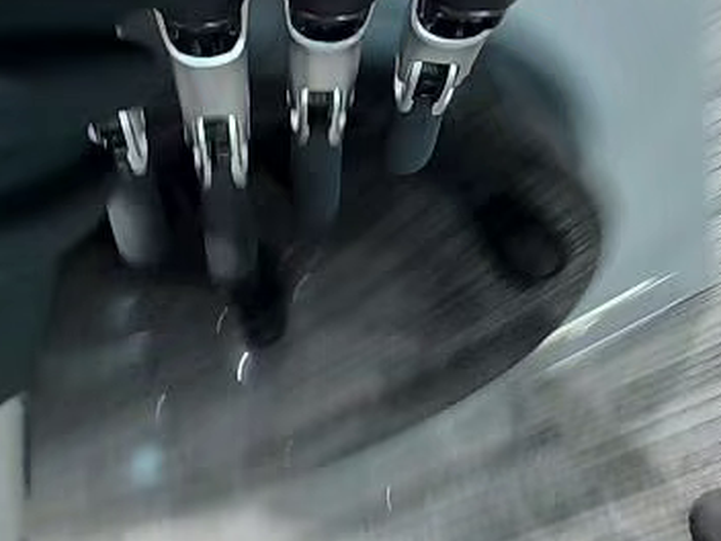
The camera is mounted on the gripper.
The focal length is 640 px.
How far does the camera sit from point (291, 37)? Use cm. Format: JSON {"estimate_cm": 12.3}
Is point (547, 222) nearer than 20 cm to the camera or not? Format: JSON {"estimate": false}
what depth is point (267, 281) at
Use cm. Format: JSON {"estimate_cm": 23.7}
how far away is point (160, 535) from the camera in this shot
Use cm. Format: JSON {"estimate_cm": 82.8}
